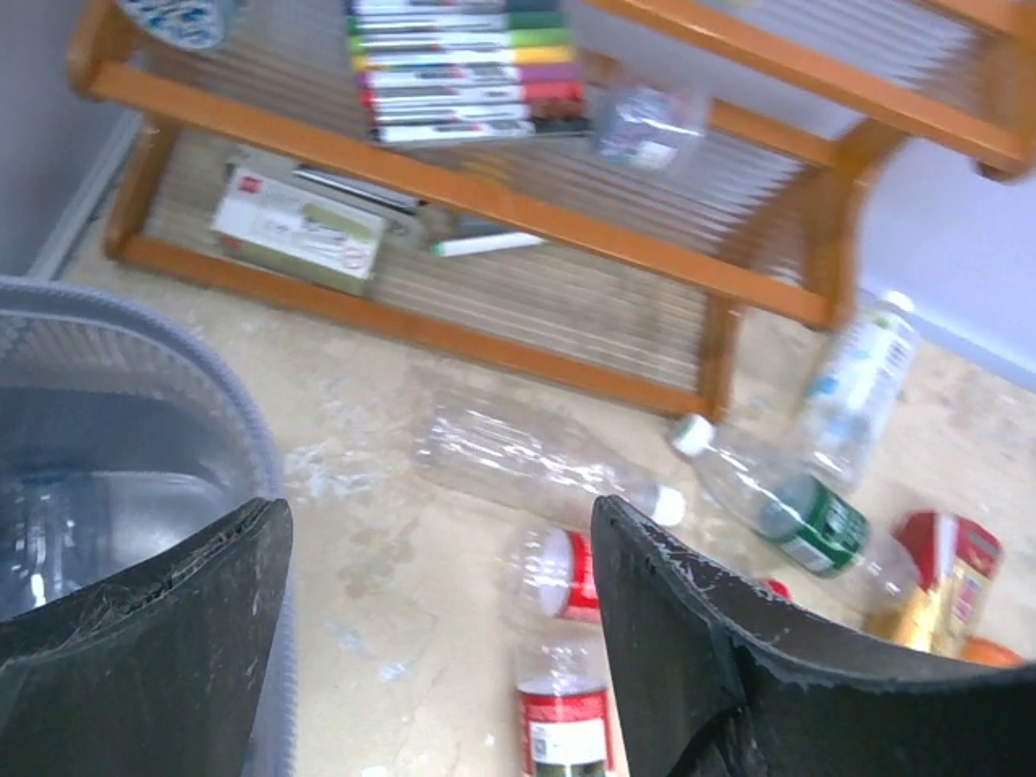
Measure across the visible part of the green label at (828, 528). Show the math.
True size ≈ 6.0 cm
Endpoints: (801, 566), (846, 504)
Apparent size = √((846 - 801)² + (566 - 504)²) = 77 px
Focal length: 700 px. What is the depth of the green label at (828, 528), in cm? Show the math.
Distance from the camera = focal length × true size / apparent size = 700 × 6.0 / 77 = 54.5 cm
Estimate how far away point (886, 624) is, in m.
0.569
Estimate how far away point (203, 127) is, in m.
0.389
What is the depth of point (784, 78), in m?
0.332
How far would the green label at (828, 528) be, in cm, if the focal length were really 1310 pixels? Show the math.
Distance from the camera = focal length × true size / apparent size = 1310 × 6.0 / 77 = 102.1 cm
